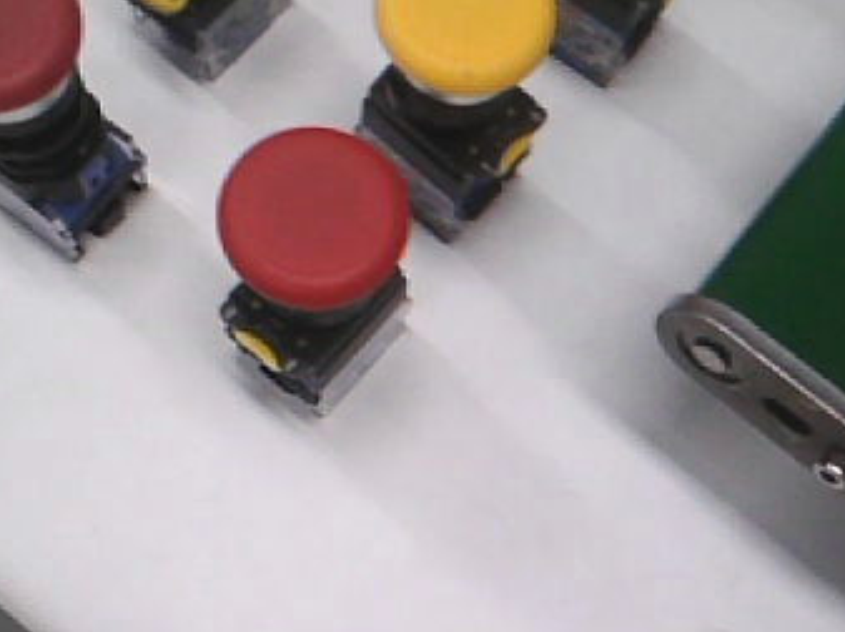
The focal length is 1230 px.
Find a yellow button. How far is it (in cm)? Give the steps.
Position in the image: (467, 8)
Edges: (377, 11), (555, 11)
Span in pixels = 555 - 377 = 178 px
Physical span: about 3.7 cm
Depth = focal length * physical span / span in pixels = 1230 * 3.7 / 178 = 25.6 cm
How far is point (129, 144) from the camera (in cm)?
30.1
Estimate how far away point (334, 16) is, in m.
0.339
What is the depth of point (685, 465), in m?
0.312
